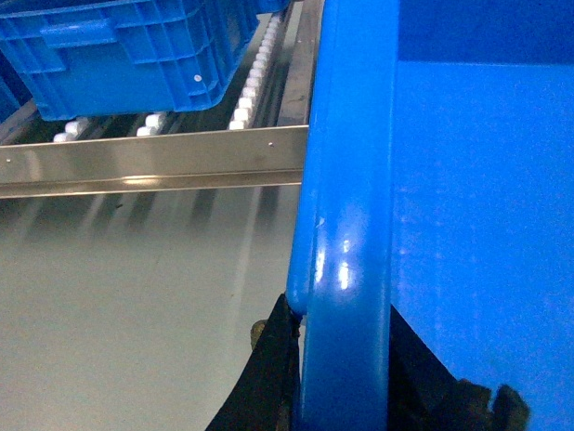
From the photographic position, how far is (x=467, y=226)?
226mm

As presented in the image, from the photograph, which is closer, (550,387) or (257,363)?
(257,363)

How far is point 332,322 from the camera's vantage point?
0.226 feet

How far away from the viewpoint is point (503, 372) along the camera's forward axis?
0.621 ft

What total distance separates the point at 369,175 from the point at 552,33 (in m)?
0.264

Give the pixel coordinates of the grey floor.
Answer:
(128, 298)

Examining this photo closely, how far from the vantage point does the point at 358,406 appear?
2.56 inches

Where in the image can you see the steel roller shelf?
(147, 163)

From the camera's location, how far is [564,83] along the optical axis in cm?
25.6

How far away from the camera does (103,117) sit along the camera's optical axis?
66.6cm

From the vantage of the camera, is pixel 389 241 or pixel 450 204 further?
pixel 450 204

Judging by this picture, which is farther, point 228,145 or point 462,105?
point 228,145

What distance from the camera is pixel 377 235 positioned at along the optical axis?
71 mm

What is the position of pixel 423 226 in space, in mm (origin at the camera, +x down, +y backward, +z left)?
(7, -227, -83)

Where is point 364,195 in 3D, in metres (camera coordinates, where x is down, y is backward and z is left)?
(-0.004, -0.073, -0.015)

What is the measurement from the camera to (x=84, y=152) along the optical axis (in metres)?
0.565

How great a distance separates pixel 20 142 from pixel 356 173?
738 millimetres

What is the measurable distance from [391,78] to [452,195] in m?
0.174

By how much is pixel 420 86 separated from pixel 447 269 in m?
0.131
